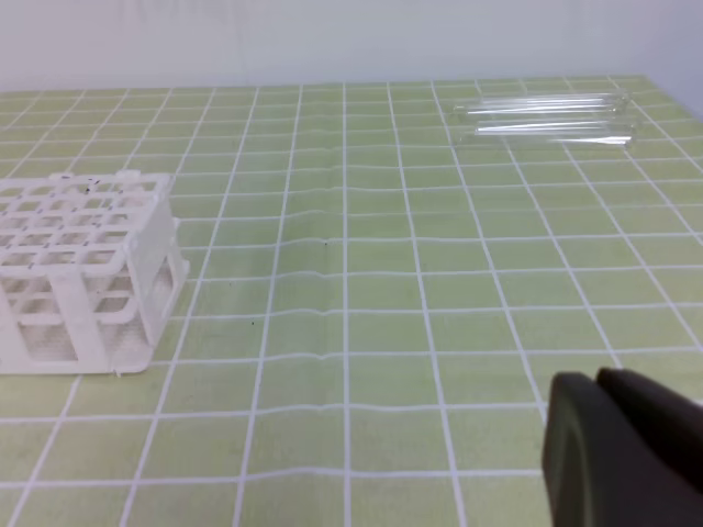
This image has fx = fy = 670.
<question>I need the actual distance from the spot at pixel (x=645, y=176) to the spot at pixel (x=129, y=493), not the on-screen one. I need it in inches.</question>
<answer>17.8 inches</answer>
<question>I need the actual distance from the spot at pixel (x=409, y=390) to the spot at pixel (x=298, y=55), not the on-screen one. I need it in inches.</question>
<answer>19.7 inches</answer>
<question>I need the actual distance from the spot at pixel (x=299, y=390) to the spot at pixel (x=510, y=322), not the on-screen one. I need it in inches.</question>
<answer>5.2 inches</answer>
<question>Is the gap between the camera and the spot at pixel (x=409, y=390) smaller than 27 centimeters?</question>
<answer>No</answer>
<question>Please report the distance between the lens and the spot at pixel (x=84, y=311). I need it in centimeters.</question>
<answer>34.0 centimeters</answer>
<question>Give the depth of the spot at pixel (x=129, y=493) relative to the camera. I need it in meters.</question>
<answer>0.296 meters</answer>
